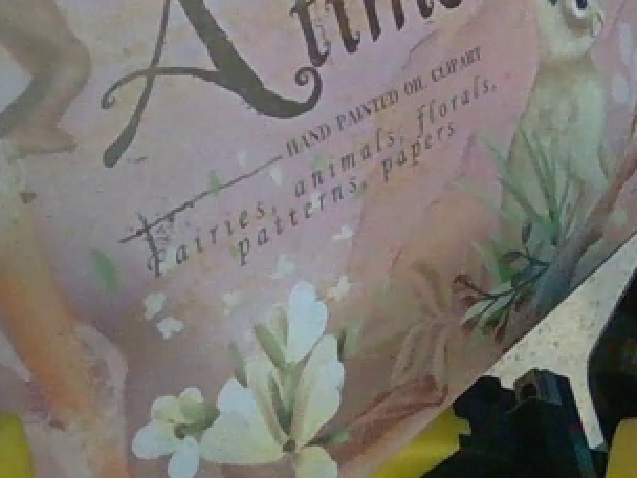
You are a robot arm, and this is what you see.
From where the camera sits, does the surface at (533, 355) lie nearer than the surface at (84, 458)?
1) Yes 2) No
-> 2)
Can you tell how far the surface at (543, 261) is from the camera?
1) 87 mm 2) 163 mm 3) 25 mm 4) 47 mm
-> 2)
Estimate the distance between the camera and the surface at (606, 63).
1) 171 mm 2) 119 mm 3) 83 mm 4) 245 mm
-> 1)
the depth at the surface at (311, 231)?
1) 123 mm 2) 539 mm 3) 59 mm 4) 258 mm
-> 1)
Not the pixel distance, the real one: how far is the surface at (606, 63) from the surface at (221, 334)?
1) 42 mm 2) 167 mm 3) 106 mm 4) 67 mm
-> 3)
